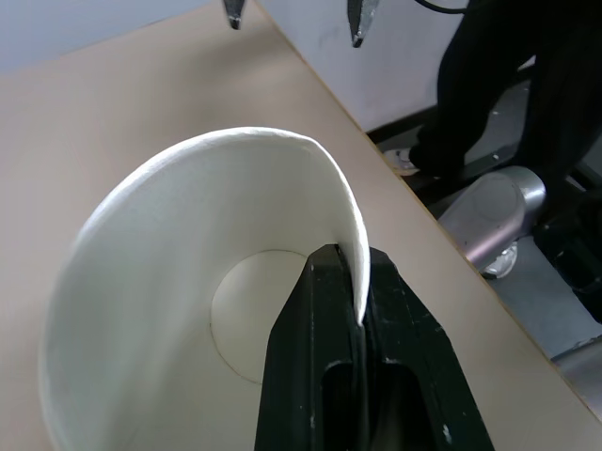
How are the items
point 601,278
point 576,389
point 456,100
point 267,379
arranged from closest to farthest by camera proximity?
point 267,379 < point 576,389 < point 601,278 < point 456,100

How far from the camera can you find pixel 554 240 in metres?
0.370

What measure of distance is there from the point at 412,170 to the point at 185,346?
1187 mm

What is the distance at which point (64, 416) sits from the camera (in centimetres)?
6.7

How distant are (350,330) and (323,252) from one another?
0.021m

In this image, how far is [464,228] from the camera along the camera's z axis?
0.418m

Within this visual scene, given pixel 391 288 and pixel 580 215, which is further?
pixel 580 215

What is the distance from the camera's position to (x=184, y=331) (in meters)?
0.118

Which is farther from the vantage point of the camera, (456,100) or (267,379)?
(456,100)

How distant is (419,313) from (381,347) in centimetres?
1.1

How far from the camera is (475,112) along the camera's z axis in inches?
34.99

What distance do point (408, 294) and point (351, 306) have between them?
0.037 feet

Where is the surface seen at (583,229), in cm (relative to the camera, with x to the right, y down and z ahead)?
(26.4, 0.3, 34.2)

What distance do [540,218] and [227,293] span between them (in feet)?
1.287

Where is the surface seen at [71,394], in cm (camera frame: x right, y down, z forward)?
(-4.4, 3.2, 6.9)

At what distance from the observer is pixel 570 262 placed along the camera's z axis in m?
0.356

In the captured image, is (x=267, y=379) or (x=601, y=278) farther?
(x=601, y=278)

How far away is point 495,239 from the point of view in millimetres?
399

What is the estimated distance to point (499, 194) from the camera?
40.4 centimetres

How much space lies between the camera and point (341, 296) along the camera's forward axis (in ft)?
0.218

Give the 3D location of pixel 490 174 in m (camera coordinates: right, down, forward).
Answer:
(0.219, -0.061, 0.426)

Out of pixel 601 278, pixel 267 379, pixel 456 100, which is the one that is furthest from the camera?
pixel 456 100
